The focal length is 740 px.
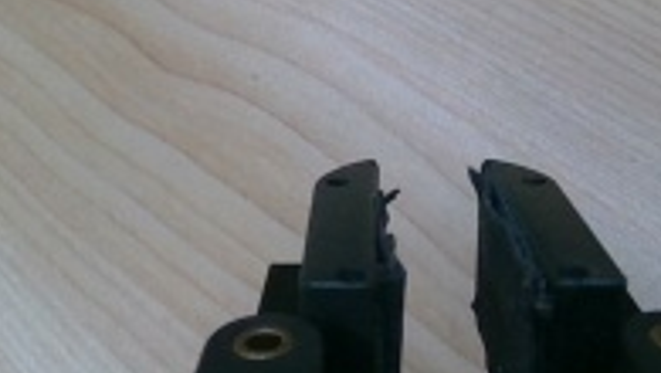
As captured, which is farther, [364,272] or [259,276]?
[259,276]

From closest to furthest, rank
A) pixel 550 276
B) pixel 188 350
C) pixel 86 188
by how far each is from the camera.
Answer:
pixel 550 276
pixel 188 350
pixel 86 188

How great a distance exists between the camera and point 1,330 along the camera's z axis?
0.16 m

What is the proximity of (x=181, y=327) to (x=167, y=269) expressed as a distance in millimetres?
13

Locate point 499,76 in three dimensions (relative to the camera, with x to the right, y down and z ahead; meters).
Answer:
(0.039, -0.025, 0.166)

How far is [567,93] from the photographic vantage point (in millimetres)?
161

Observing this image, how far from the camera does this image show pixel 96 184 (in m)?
0.17

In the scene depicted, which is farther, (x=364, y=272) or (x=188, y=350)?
(x=188, y=350)

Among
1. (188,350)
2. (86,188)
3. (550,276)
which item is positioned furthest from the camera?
(86,188)

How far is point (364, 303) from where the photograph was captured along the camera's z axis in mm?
75

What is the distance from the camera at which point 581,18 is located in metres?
0.17

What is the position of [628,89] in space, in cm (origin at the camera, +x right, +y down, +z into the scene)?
(6.6, -2.1, 15.9)

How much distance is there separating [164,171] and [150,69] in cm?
2.9

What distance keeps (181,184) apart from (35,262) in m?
0.04

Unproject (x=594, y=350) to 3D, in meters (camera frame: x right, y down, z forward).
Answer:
(0.027, 0.016, 0.073)

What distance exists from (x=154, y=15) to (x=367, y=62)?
0.193 feet

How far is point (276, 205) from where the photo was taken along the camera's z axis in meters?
0.16

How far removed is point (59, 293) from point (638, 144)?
0.13m

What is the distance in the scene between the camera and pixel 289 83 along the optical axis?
175 millimetres

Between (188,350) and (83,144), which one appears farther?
(83,144)

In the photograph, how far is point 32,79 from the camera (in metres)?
0.19

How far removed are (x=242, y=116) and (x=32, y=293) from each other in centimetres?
6.1

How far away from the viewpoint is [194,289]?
0.16 m
